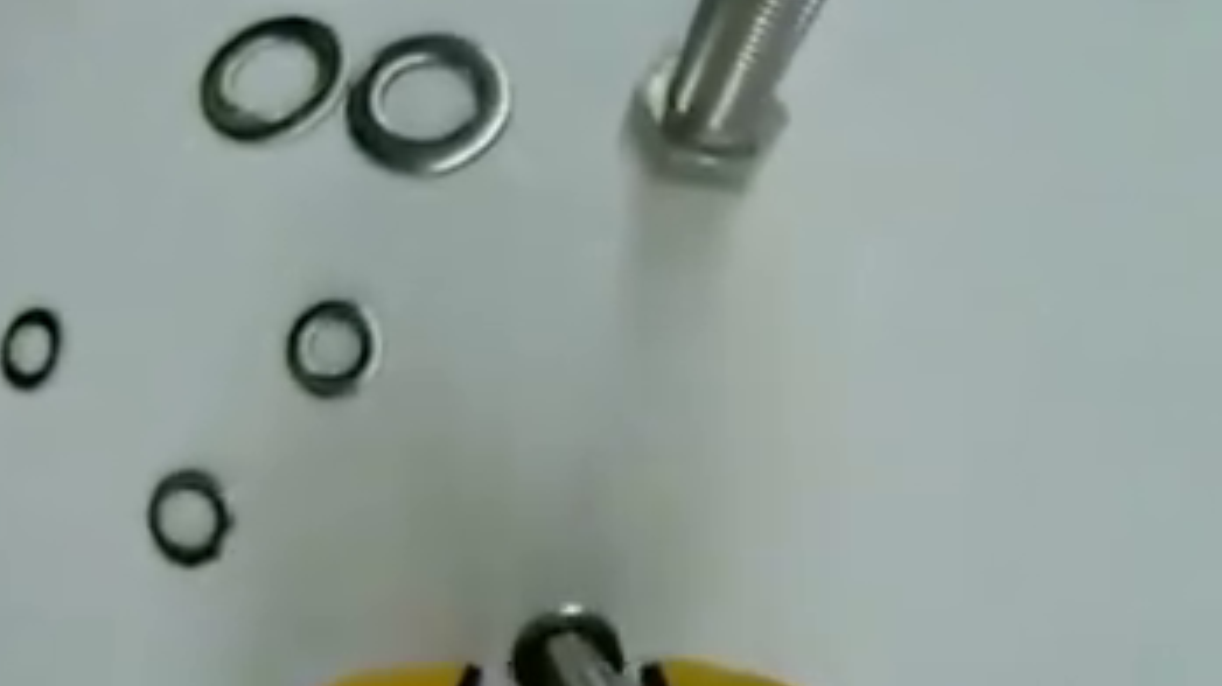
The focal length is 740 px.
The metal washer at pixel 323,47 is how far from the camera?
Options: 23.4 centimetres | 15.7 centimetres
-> 15.7 centimetres
